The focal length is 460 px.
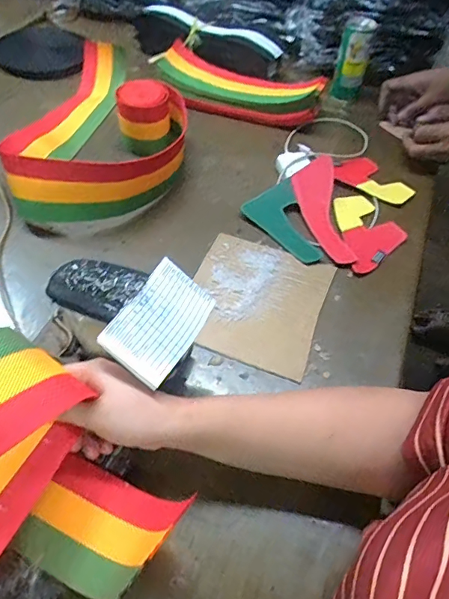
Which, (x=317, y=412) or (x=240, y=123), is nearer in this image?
(x=317, y=412)

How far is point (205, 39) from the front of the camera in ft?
2.813

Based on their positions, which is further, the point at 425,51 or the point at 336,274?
the point at 425,51

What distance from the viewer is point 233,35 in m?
0.820

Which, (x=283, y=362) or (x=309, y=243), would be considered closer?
(x=283, y=362)

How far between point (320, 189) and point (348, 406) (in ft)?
1.224

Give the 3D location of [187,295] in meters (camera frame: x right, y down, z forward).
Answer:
(-0.032, -0.004, 0.402)

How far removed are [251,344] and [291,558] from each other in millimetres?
208

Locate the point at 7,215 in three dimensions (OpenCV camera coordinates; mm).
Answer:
(-284, -111, 603)

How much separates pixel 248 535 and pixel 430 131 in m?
0.604

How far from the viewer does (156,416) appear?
0.362 metres

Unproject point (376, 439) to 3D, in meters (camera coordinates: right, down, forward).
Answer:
(0.121, 0.111, 0.365)

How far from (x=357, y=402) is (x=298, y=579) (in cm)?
15.1

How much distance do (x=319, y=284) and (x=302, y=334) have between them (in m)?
0.077

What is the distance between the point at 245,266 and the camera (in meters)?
0.576

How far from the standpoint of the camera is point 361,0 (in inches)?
30.64

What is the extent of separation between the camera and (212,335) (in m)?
0.511

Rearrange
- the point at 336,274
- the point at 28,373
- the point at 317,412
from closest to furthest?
1. the point at 28,373
2. the point at 317,412
3. the point at 336,274

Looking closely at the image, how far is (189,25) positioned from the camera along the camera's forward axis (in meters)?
0.850

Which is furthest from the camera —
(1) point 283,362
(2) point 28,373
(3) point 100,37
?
(3) point 100,37

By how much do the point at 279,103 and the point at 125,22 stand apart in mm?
469

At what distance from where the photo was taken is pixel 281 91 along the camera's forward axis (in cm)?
78.1

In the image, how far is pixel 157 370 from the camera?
0.369 metres
